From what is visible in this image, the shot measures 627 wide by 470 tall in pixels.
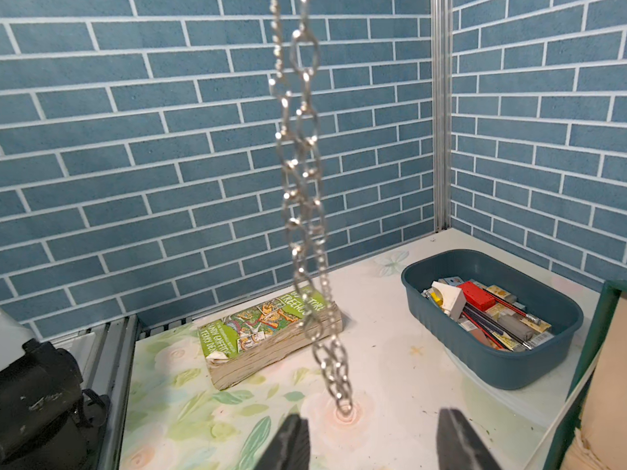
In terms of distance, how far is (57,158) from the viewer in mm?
585

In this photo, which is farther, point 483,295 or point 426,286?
point 426,286

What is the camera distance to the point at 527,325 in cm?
43.1

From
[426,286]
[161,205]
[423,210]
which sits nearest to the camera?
[426,286]

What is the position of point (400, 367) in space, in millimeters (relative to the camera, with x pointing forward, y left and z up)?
(453, -123, -172)

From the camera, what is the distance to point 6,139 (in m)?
0.560

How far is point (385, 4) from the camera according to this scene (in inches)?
26.36

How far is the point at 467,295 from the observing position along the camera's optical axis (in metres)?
0.513

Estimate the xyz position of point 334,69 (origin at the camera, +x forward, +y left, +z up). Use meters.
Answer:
(0.675, -0.048, 0.311)

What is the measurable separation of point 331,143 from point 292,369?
1.427ft

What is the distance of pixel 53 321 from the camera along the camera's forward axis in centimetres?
65.3

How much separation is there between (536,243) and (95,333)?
844mm

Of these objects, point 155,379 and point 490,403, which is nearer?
point 490,403

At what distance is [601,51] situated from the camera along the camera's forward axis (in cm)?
43.8

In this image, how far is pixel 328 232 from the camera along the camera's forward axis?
77.9cm

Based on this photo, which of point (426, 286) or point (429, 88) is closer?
point (426, 286)

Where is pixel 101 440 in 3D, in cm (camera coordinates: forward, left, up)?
(43.1, 23.9, -22.1)

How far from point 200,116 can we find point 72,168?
20.7 centimetres

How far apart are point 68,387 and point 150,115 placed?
0.397 metres

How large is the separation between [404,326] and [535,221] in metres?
0.353

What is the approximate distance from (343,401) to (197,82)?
0.528m

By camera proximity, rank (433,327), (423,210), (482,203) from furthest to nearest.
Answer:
(423,210) > (482,203) > (433,327)

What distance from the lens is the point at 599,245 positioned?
0.506 m
